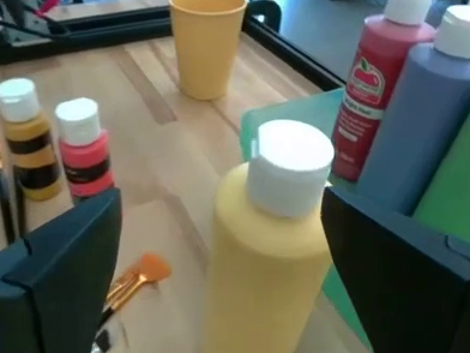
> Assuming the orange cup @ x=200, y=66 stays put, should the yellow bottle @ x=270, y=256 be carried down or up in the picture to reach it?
Up
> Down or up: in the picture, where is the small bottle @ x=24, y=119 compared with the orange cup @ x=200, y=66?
Down
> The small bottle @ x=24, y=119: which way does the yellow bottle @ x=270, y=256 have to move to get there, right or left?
Left
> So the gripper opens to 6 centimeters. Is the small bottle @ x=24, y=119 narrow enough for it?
Yes
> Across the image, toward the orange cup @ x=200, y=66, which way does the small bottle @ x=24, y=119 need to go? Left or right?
Right
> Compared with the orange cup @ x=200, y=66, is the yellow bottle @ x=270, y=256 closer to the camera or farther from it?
Closer
